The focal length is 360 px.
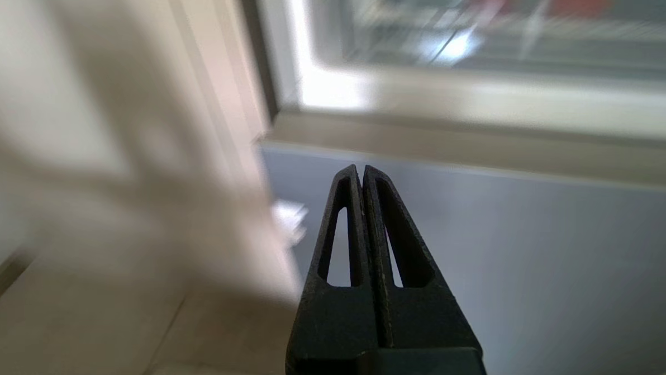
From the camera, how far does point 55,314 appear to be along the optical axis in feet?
3.551

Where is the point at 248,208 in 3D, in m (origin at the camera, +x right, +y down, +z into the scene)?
(-0.151, 0.037, 0.643)

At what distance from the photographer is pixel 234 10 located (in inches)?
14.50

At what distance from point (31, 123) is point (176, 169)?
254 millimetres

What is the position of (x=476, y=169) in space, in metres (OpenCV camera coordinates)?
(0.135, -0.017, 0.341)

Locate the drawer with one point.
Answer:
(418, 37)

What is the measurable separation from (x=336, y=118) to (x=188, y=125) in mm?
232

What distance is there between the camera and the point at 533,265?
435 mm

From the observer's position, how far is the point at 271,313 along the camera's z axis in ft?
3.251

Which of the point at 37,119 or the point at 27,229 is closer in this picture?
the point at 37,119

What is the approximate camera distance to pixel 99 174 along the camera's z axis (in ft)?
2.215

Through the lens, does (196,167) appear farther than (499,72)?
Yes

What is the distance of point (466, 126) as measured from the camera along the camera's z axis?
0.378 m

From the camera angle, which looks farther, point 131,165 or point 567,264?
point 131,165

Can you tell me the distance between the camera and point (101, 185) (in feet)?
2.328

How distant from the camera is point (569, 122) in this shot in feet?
1.147

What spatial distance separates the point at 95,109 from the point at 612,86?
63.5 centimetres

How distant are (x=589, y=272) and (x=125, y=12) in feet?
1.988
